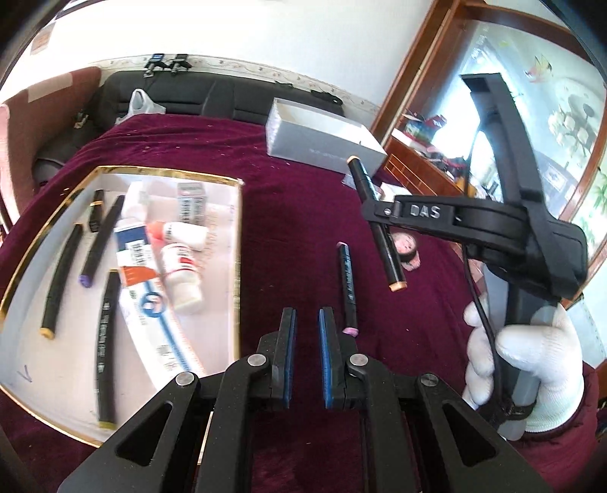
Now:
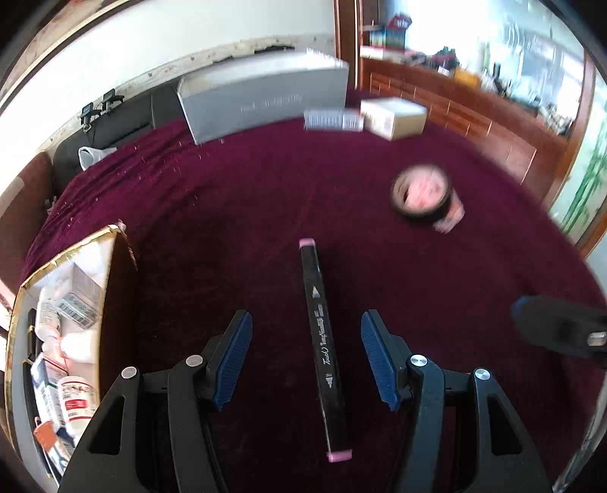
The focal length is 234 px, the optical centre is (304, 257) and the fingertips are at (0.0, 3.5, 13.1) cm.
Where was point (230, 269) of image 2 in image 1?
[296, 239]
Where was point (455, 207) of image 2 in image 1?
[415, 260]
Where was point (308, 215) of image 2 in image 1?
[341, 233]
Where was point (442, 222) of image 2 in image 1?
[406, 264]
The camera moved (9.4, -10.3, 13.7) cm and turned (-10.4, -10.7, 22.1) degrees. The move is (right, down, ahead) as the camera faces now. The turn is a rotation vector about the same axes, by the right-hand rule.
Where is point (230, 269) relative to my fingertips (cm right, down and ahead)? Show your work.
In image 1: (296, 239)
Lens distortion: small
Corrected for the turn = (296, 239) rotated by (10.4, 10.7, -22.1) degrees = (325, 192)
Parallax in x = 325 − 230 = 95 px
Pixels from centre = 325 − 304 = 21 px
Depth = (focal length × move right − pixels from centre × move ahead) / parallax = (234 × 9.4 − 21 × 13.7) / 95 = (2199.6 − 287.7) / 95 = 1911.9 / 95 = 20.1 cm
Right of the camera = (x − centre x) × depth / focal length = (230 − 304) × 20.1 / 234 = -6.4 cm
Down from the camera = (y − centre y) × depth / focal length = (269 − 257) × 20.1 / 234 = 1.0 cm
From the fingertips = (right, down, depth) − fingertips = (-6.4, 1.0, 20.1) − (0.0, 3.5, 13.1) = (-6.4, -2.5, 7.0) cm
Would the fingertips close on that exact spot? no
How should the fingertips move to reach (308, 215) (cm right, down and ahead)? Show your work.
In image 1: (341, 233)
Lens distortion: small
Corrected for the turn = (341, 233) rotated by (10.4, 10.7, -22.1) degrees = (368, 165)
Parallax in x = 368 − 308 = 60 px
Pixels from centre = 368 − 304 = 64 px
Depth = (focal length × move right − pixels from centre × move ahead) / parallax = (234 × 9.4 − 64 × 13.7) / 60 = (2199.6 − 876.8) / 60 = 1322.8 / 60 = 22.0 cm
Right of the camera = (x − centre x) × depth / focal length = (308 − 304) × 22.0 / 234 = 0.4 cm
Down from the camera = (y − centre y) × depth / focal length = (215 − 257) × 22.0 / 234 = -3.9 cm
From the fingertips = (right, down, depth) − fingertips = (0.4, -3.9, 22.0) − (0.0, 3.5, 13.1) = (0.4, -7.4, 8.9) cm
Would the fingertips close on that exact spot? no
